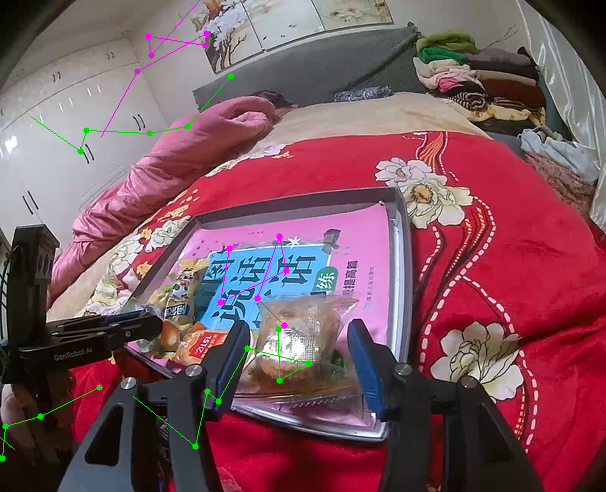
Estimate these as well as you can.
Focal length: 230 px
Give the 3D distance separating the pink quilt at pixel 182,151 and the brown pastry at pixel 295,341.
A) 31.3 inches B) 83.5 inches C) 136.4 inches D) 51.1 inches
A) 31.3 inches
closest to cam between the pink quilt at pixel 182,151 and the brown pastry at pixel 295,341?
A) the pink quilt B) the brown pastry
B) the brown pastry
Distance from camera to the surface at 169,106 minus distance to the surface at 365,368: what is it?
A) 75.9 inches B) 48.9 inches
A) 75.9 inches
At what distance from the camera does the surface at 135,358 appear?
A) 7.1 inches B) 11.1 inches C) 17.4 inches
A) 7.1 inches
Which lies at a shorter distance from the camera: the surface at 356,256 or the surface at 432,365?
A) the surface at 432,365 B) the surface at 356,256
A) the surface at 432,365
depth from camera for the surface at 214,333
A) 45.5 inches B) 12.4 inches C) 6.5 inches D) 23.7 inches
C) 6.5 inches
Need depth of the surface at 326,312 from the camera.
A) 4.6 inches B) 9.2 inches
A) 4.6 inches
